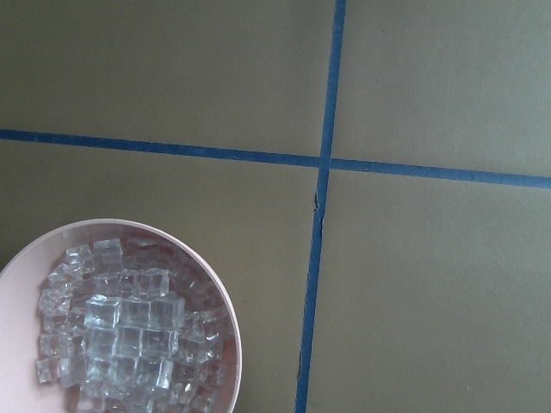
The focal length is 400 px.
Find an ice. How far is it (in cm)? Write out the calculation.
Location: (102, 309)
Edge pixels: (86, 310), (119, 311)
Span in pixels = √((119 - 86)² + (311 - 310)²) = 33 px
Actual span ≈ 2.8 cm
Distance = focal length × actual span / span in pixels = 400 × 2.8 / 33 = 33.9 cm
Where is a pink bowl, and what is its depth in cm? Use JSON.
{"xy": [23, 274], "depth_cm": 31.5}
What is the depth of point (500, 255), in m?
0.370
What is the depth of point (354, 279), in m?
0.377
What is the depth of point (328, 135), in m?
0.383
